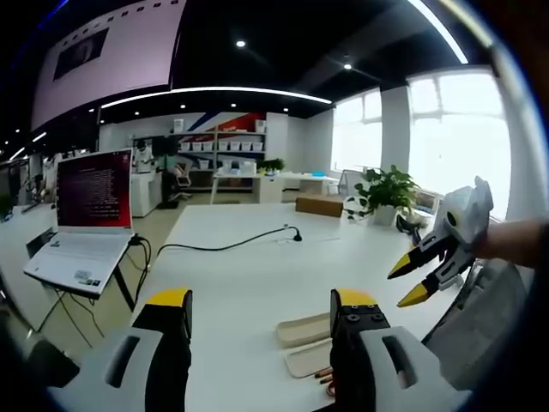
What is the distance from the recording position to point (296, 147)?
596.3 centimetres

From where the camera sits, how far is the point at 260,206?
116.1 cm

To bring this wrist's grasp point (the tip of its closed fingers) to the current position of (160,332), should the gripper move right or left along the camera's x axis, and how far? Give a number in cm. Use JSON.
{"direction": "left", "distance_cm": 4.5}

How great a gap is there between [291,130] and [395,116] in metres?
3.888

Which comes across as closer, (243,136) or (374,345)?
(374,345)

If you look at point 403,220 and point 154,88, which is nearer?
point 403,220

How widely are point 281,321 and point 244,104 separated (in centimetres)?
597.6

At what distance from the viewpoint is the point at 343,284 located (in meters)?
0.441

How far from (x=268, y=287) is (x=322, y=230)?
458mm

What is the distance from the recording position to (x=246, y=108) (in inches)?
203.40

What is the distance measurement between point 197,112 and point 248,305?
235.75 inches

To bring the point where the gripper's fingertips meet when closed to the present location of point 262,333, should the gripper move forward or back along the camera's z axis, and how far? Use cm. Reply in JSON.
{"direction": "forward", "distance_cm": 17.4}

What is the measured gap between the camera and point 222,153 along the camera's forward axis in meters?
5.351

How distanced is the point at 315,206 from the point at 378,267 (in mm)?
580

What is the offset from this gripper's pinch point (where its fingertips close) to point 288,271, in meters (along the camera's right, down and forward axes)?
(0.055, 0.135, 0.388)

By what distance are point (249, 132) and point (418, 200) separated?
16.166 ft

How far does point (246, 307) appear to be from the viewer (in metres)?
0.368

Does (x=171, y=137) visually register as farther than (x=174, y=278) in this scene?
Yes

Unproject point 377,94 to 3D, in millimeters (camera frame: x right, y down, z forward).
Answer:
(2188, -2325, 2686)

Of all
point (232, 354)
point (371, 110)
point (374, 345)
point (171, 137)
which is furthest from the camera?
point (171, 137)

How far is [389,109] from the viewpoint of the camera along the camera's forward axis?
2.407 m

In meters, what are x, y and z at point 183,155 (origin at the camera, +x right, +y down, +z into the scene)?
(-2.738, -1.652, 5.042)

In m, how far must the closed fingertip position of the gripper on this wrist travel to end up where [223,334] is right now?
0.272

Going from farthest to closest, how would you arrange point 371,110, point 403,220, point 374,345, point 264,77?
1. point 264,77
2. point 371,110
3. point 403,220
4. point 374,345

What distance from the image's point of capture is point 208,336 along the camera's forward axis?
0.902 ft

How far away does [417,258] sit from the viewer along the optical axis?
0.675ft

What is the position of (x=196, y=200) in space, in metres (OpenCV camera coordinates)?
(-2.009, -0.223, 4.595)
